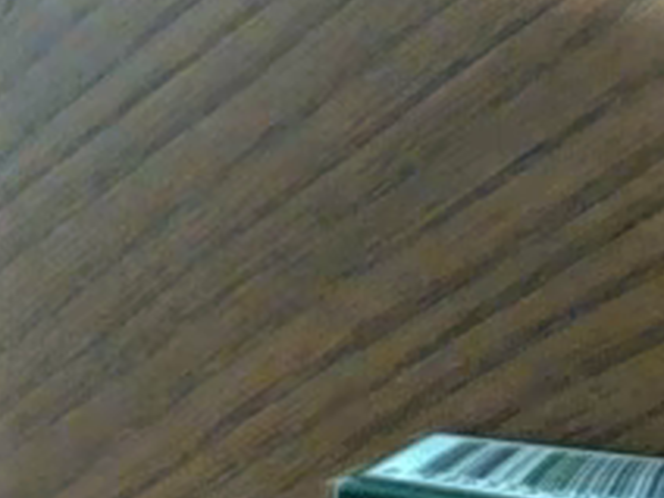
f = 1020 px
[request] What is the Euclidean distance between the point at x=139, y=286 and the point at x=427, y=471, in meters? Leave out the unit.
[reply] 0.051
[request] Report the point-to-point distance between the point at x=499, y=496 and the point at x=104, y=227. [meters] Leave out the unit.
[reply] 0.067
[request] Depth difference? the point at x=104, y=227 vs. the point at x=427, y=471. [meters] Leave out the unit.
[reply] 0.040
[request] Going by depth from the camera, is the point at x=499, y=496 the nearer one relative to the point at x=355, y=440? Return a boolean.
[reply] True
[request] Compare the depth of the point at x=534, y=330 and the point at x=139, y=286. Which is farther?
[reply] point at x=139, y=286
[request] I want to know how far the point at x=656, y=98 is from the camera. [meters] Leave out the unit.
[reply] 0.099
[request] Estimate the real-world distance between the point at x=656, y=98 and the point at x=534, y=330. [meters] Leave out the unit.
[reply] 0.027
